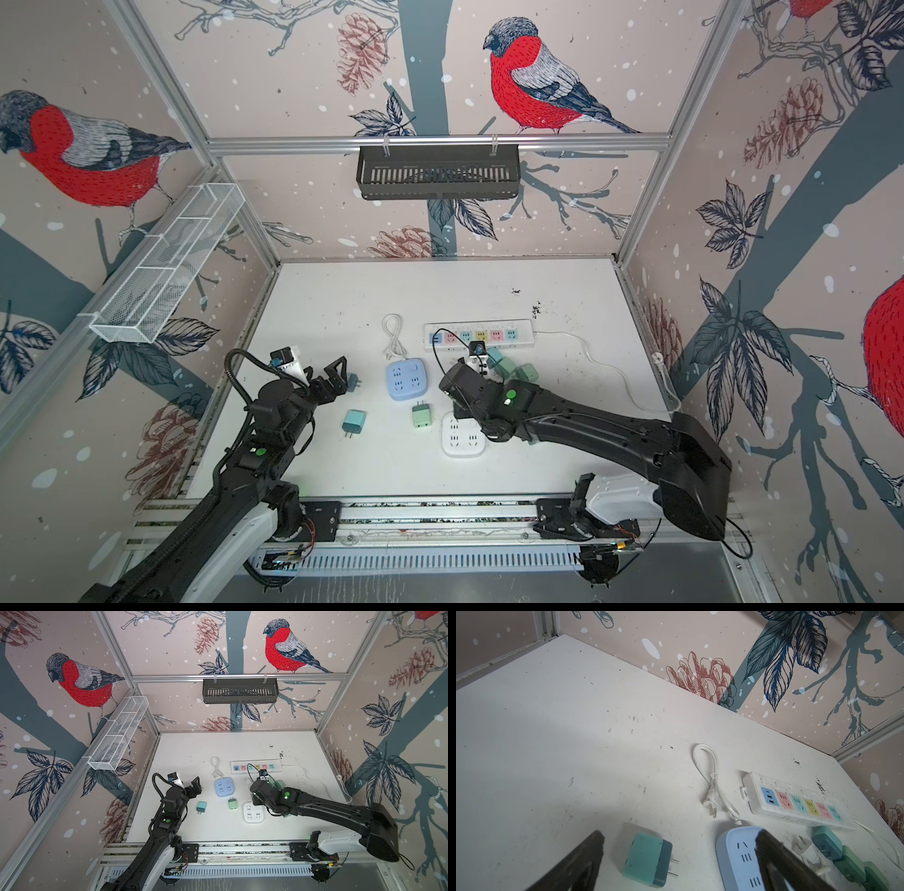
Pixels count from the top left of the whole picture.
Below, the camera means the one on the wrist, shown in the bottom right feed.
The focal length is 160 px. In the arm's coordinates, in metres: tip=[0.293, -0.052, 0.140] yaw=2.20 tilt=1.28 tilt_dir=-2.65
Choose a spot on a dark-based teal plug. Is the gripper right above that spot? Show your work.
Dark-based teal plug: at (647, 861)
Going straight down, the gripper lands at: (636, 870)
Offset right in the picture: about 0.011 m
Offset up in the picture: about 0.008 m
Picture right, in the arm's axes = (cos(yaw), sin(yaw)) = (cos(2.20), sin(2.20)) = (-0.589, 0.808)
Picture up, in the arm's axes = (-sin(yaw), cos(yaw)) = (-0.808, -0.589)
Move = offset right * picture right + offset up * picture up = 0.011 * (-0.589, 0.808) + 0.008 * (-0.808, -0.589) = (-0.013, 0.004) m
Target = tip + move = (0.293, -0.052) + (-0.013, 0.004) = (0.280, -0.048) m
Distance to move = sqrt((-0.013)^2 + 0.004^2) = 0.014 m
Lined up (within 0.02 m)? 0.014 < 0.02, so yes
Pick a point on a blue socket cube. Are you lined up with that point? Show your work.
Blue socket cube: at (737, 856)
Going straight down, the gripper lands at: (636, 870)
Offset right in the picture: about 0.132 m
Offset up in the picture: about 0.021 m
Picture right, in the arm's axes = (cos(yaw), sin(yaw)) = (cos(2.20), sin(2.20)) = (-0.589, 0.808)
Picture up, in the arm's axes = (-sin(yaw), cos(yaw)) = (-0.808, -0.589)
Move = offset right * picture right + offset up * picture up = 0.132 * (-0.589, 0.808) + 0.021 * (-0.808, -0.589) = (-0.095, 0.094) m
Target = tip + move = (0.293, -0.052) + (-0.095, 0.094) = (0.198, 0.042) m
Distance to move = sqrt((-0.095)^2 + 0.094^2) = 0.134 m
Lined up (within 0.02 m)? 0.134 >= 0.02, so no
